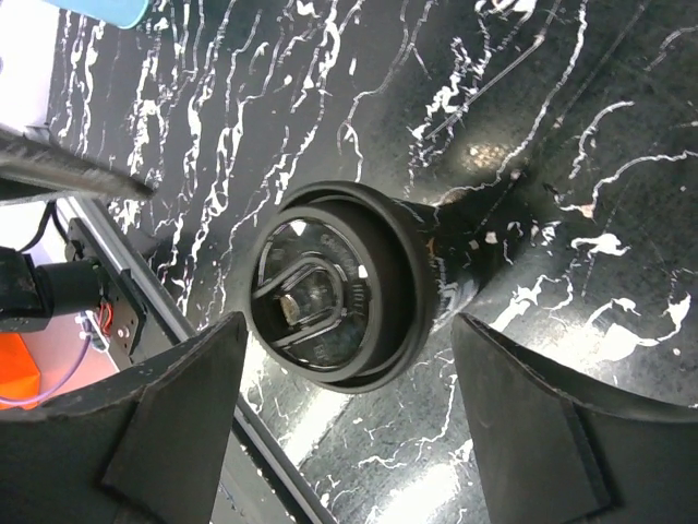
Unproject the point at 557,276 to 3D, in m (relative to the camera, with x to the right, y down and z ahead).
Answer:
(0.105, 0.005, 0.218)

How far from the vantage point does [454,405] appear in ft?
0.86

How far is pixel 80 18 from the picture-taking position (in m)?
0.49

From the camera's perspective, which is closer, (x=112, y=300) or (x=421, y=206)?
(x=421, y=206)

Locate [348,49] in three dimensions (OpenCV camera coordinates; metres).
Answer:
(-0.003, -0.141, 0.277)

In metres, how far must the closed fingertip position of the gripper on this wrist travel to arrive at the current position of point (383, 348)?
0.02

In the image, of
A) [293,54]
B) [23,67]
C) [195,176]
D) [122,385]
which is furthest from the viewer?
[23,67]

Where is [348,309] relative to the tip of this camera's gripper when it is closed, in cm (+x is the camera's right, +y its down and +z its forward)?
(0.0, -0.3, 1.0)

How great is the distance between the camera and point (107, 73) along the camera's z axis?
1.554 ft

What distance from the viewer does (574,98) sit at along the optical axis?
0.20 m

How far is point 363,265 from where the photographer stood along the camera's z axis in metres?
0.15

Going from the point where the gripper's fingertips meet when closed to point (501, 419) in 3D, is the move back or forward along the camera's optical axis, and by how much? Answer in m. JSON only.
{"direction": "back", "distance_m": 0.047}

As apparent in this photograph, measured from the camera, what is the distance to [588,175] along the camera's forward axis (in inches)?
8.04

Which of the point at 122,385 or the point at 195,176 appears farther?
the point at 195,176

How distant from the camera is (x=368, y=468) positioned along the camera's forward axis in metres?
0.31

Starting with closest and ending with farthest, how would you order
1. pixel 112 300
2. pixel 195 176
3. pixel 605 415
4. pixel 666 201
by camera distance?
pixel 605 415, pixel 666 201, pixel 195 176, pixel 112 300

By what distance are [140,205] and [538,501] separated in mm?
482

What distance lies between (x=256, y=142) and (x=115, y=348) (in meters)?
0.36

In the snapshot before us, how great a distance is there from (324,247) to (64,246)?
57.4 cm

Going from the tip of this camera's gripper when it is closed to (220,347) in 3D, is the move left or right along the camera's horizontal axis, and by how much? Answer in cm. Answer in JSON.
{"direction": "left", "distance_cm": 3.5}

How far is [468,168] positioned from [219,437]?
18.8 cm

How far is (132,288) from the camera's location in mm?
495

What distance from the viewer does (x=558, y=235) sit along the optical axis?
216 millimetres

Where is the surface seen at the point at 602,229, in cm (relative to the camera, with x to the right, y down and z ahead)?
(12.0, -1.8, 20.3)

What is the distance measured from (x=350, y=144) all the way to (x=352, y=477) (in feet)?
0.80

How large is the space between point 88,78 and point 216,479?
1.805 feet

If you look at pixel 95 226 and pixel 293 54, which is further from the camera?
pixel 95 226
